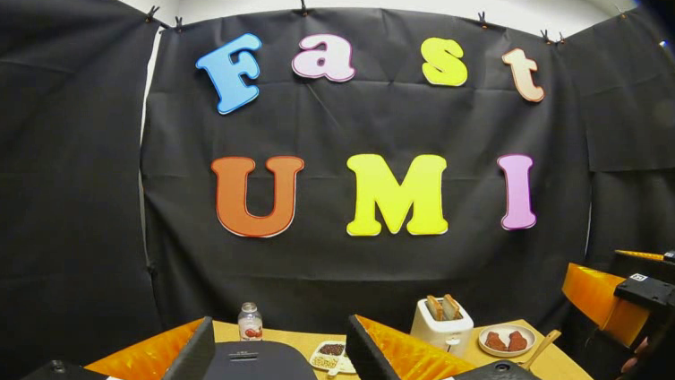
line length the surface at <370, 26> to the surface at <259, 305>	123.4 cm
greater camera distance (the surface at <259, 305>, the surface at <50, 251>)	The surface at <259, 305>
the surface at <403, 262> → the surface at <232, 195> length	61.8 cm
